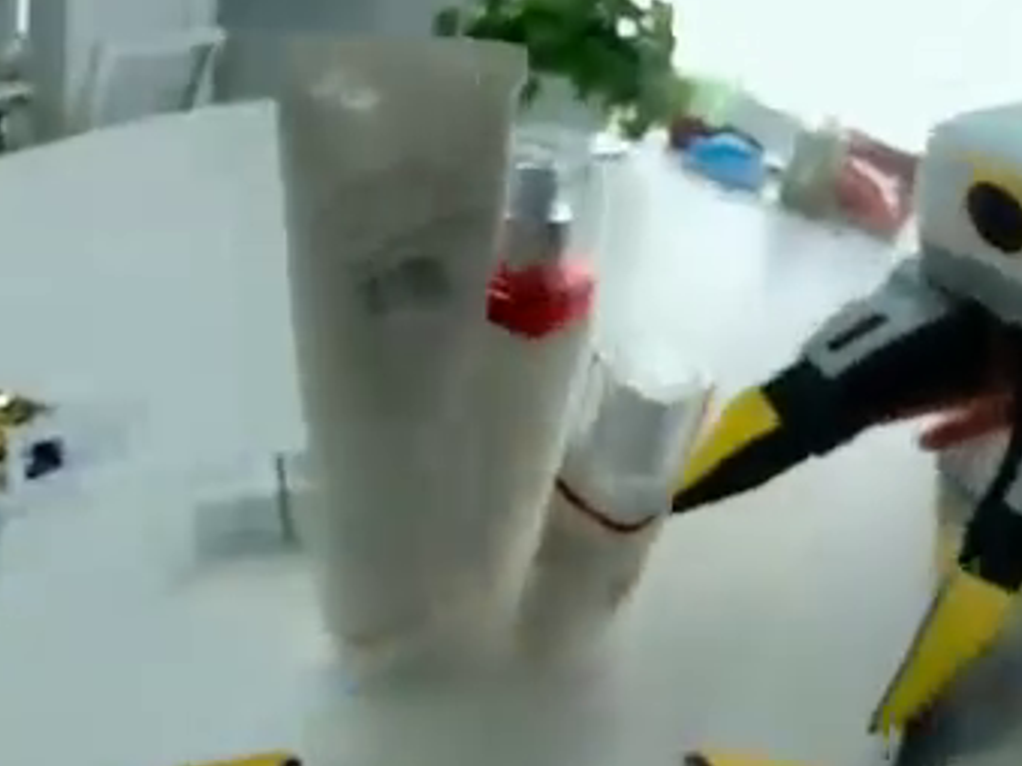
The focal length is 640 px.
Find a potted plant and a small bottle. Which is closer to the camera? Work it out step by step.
Potted plant: at (589, 34), depth ~ 71.1 cm
Small bottle: at (610, 502), depth ~ 16.4 cm
Compare the depths: 16.4 < 71.1
Closer: small bottle
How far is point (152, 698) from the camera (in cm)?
18.5
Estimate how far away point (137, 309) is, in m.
0.369
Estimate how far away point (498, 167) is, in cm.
12.8
